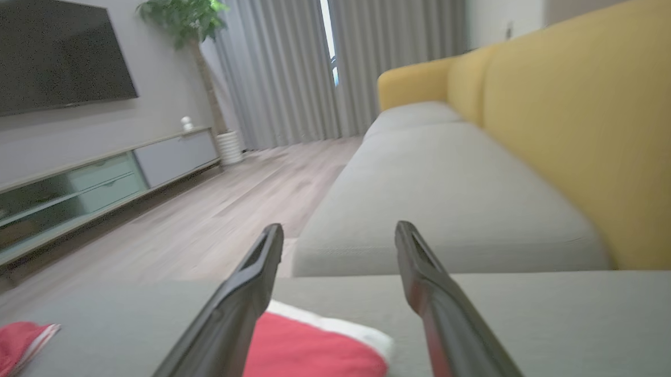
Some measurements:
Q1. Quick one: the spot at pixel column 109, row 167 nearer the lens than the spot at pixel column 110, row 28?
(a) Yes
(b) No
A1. a

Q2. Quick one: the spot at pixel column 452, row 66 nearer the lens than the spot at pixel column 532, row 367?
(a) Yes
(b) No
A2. b

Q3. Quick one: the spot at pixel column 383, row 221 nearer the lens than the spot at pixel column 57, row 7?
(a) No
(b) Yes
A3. b

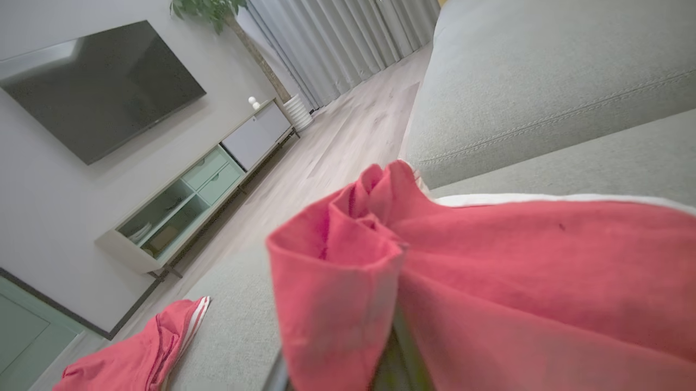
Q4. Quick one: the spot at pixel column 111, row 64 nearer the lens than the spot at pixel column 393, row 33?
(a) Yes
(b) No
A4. a

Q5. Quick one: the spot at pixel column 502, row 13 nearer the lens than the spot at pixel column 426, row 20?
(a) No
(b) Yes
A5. b

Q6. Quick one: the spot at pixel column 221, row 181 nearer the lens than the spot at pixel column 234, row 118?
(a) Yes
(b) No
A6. a

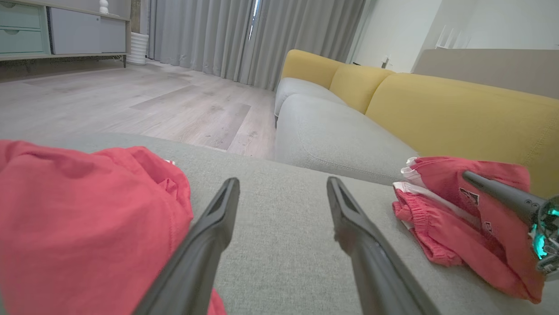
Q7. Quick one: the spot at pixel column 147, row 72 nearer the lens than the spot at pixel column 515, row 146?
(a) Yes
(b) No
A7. b

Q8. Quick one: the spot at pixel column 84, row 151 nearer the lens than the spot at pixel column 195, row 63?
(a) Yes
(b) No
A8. a

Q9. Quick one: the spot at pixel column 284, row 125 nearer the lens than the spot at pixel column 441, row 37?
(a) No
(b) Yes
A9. b

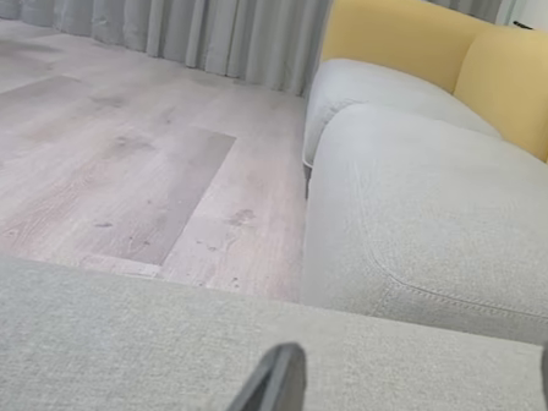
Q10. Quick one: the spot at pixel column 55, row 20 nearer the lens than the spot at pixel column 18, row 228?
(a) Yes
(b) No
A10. b

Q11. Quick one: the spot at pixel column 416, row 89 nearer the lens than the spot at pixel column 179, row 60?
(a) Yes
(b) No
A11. a

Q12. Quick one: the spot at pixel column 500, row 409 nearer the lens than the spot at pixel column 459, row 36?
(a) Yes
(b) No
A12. a

